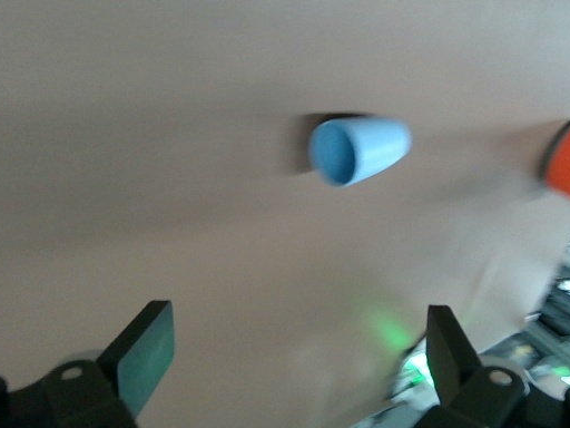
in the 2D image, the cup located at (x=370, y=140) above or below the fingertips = above
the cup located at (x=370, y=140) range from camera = 19.1 inches
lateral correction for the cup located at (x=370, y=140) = right: 2.3 inches
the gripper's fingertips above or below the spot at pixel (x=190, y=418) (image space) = above
